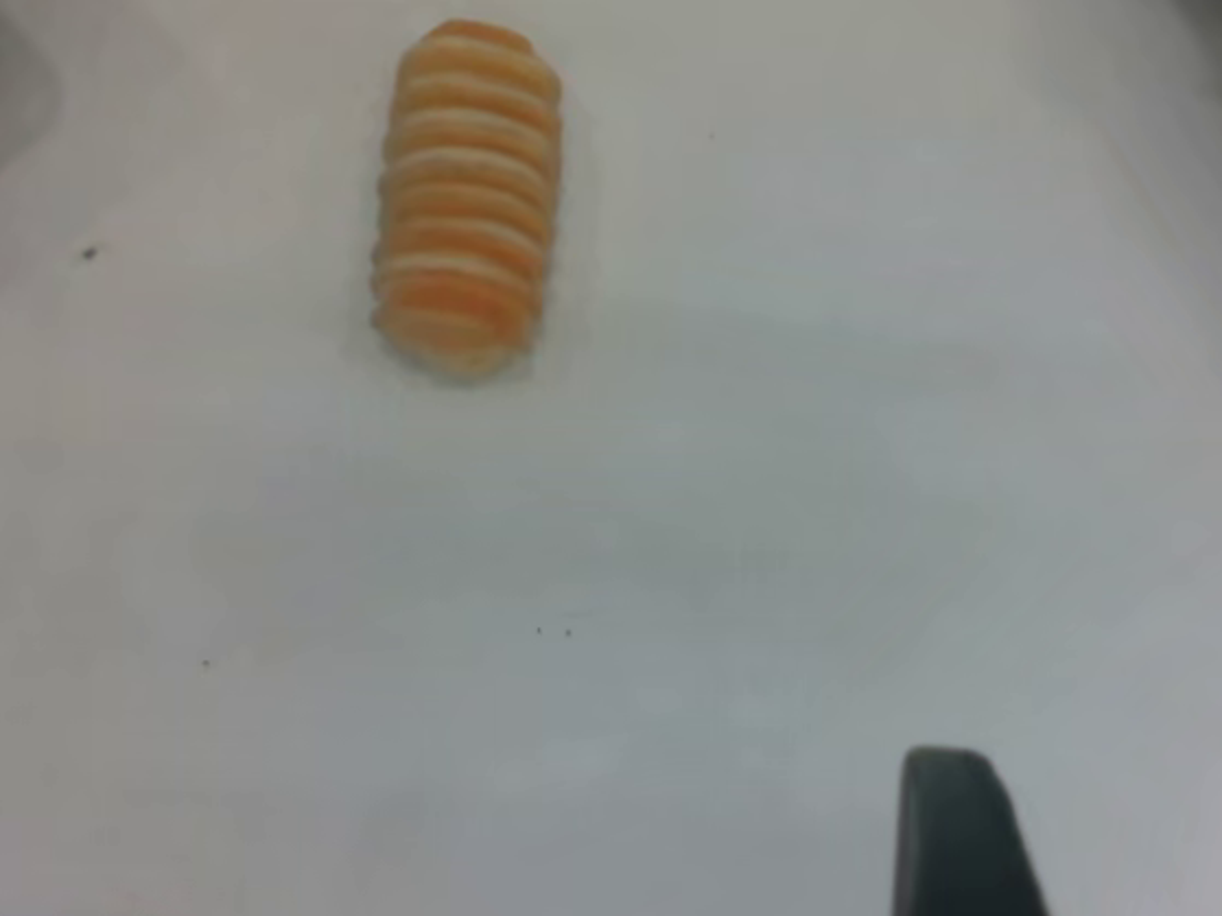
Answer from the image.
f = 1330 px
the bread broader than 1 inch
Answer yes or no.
yes
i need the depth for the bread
18.5 inches
